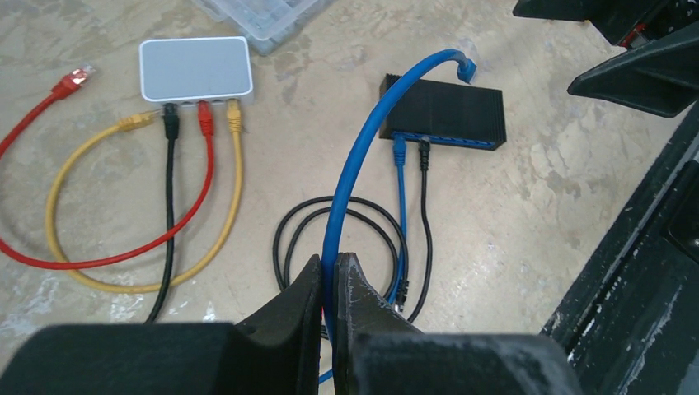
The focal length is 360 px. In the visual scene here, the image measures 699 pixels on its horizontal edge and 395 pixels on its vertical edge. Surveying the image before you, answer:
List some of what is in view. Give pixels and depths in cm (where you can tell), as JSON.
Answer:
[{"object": "switch", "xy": [449, 111], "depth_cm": 38.7}, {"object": "black lead", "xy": [424, 209], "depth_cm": 36.3}, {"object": "white box", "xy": [196, 67], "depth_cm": 35.1}, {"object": "blue cable", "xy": [349, 173]}]

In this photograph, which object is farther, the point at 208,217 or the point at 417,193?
the point at 417,193

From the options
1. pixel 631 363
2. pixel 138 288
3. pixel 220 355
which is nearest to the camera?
pixel 220 355

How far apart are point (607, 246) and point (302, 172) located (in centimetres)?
36.4

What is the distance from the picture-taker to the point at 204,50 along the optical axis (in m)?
0.36

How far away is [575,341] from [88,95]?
559 millimetres

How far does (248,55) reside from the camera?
1.201 ft

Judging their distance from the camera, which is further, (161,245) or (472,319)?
(472,319)

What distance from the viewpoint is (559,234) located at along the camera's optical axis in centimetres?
40.4

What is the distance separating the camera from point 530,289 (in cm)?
38.1

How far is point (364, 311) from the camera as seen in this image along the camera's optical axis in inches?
3.33

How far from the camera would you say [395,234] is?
1.207ft

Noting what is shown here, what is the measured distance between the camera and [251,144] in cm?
36.4

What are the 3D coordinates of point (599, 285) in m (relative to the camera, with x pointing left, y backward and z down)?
(-0.277, -0.397, 0.096)

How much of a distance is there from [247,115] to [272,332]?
0.34 metres

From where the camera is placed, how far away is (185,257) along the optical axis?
1.064 feet

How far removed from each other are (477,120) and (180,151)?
0.31 meters

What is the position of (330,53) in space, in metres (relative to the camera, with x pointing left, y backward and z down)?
(0.029, -0.409, -0.171)
